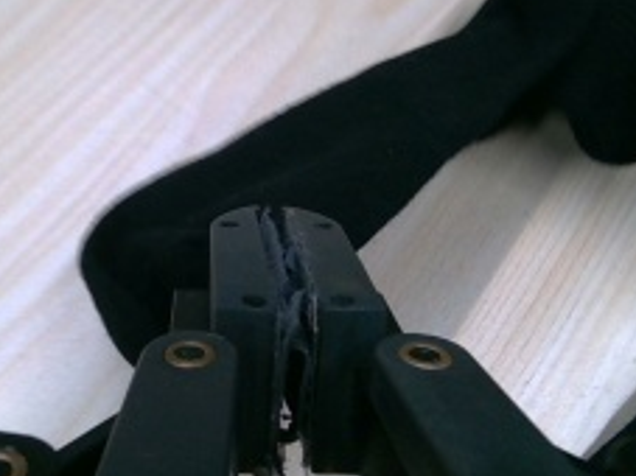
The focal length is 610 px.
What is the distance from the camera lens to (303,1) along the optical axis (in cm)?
22.4

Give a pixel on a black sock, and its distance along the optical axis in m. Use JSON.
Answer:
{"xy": [382, 147], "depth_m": 0.191}

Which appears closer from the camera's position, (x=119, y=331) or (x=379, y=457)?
(x=379, y=457)

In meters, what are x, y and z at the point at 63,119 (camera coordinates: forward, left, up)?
(0.191, 0.084, 0.040)

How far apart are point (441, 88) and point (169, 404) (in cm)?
16.1

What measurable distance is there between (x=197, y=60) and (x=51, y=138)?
57 millimetres

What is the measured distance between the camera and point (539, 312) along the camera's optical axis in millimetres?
182

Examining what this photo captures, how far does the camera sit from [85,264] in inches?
6.65

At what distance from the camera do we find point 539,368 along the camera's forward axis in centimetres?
17.5

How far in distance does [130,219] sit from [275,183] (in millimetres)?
45

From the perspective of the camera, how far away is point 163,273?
0.530 feet

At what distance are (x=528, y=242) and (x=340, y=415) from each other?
12.4 cm

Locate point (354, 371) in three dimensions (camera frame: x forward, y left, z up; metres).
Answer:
(0.083, -0.004, -0.018)

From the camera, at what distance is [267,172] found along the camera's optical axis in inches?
7.46

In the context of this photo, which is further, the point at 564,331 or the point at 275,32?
the point at 275,32

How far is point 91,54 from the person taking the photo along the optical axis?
0.203 metres

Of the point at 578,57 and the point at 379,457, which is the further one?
the point at 578,57

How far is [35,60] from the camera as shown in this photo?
0.655 feet
